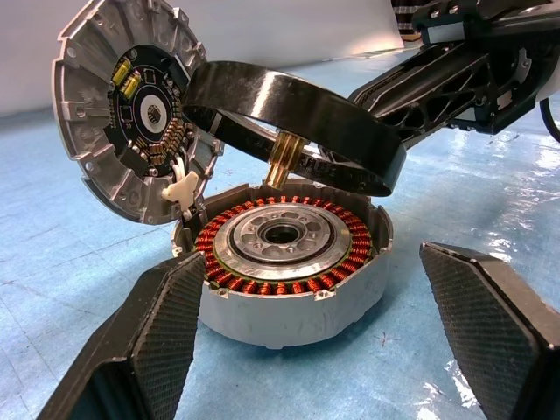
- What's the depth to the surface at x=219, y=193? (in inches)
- Roughly 6.7 inches.
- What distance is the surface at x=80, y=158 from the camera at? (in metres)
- Roughly 0.102 metres.
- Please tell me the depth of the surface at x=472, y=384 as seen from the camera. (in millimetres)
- Roughly 78 millimetres.
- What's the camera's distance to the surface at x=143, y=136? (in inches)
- Roughly 5.2 inches.
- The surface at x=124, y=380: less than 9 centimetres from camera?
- Yes.
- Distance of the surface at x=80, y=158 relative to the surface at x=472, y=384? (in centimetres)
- Roughly 12.1 centimetres.
